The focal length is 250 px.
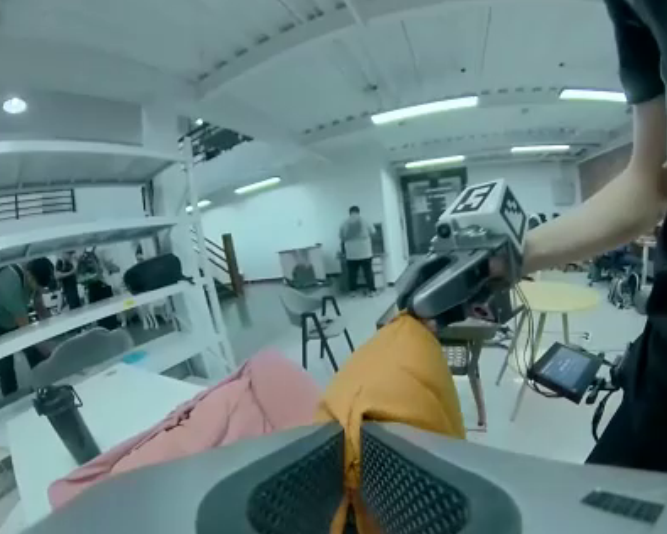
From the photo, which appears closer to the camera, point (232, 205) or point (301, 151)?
point (301, 151)

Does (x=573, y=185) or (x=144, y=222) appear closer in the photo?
(x=144, y=222)

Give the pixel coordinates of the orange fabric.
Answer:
(395,367)

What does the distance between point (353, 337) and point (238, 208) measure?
4202mm

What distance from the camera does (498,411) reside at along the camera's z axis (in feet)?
4.027

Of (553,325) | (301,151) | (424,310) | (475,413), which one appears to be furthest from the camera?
(301,151)

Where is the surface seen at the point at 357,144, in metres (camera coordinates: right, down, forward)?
(0.437, -2.409, 4.792)

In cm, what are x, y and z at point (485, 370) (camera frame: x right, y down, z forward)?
(117.2, 78.8, 166.8)

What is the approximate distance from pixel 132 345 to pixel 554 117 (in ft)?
20.802

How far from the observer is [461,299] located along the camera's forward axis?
22.1 centimetres

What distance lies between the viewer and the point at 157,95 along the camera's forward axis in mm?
1863

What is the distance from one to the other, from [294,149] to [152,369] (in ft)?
12.022

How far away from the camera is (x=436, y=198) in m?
5.328

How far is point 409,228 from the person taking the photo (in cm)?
562.8

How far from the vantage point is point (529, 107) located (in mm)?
3000

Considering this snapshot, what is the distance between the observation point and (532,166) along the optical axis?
14.636 feet

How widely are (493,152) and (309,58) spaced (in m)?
4.308

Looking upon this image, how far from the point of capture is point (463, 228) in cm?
27.2
